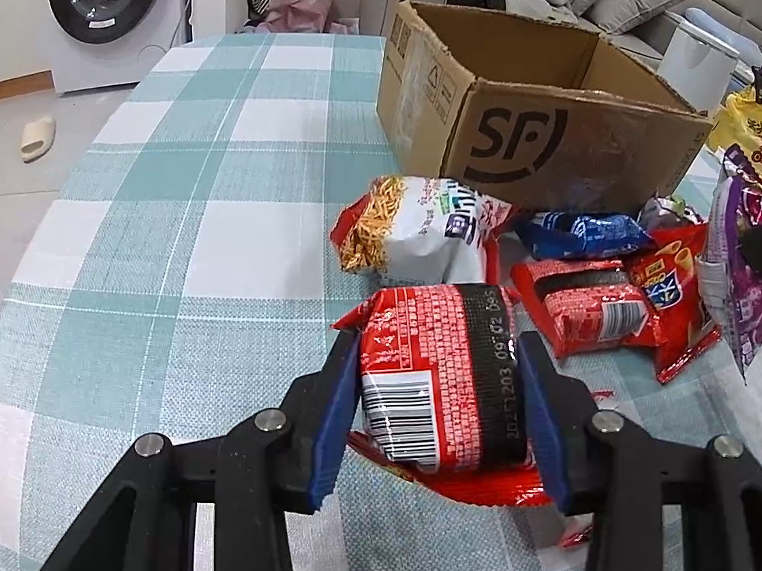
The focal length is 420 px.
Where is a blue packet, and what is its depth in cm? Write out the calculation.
Pixel: (554, 234)
Endpoints: (584, 214), (584, 259)
Apparent size = 259 − 214 = 45 px
Physical size ≈ 2.6 cm
Distance from the camera = focal length × physical size / apparent size = 420 × 2.6 / 45 = 24.3 cm
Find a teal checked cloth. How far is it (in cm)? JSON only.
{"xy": [179, 283], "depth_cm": 20.3}
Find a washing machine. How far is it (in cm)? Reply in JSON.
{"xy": [108, 28], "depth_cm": 102.1}
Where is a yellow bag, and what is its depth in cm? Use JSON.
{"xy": [743, 123], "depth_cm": 75.9}
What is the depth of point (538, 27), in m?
0.346
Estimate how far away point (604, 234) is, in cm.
23.8
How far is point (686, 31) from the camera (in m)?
0.633
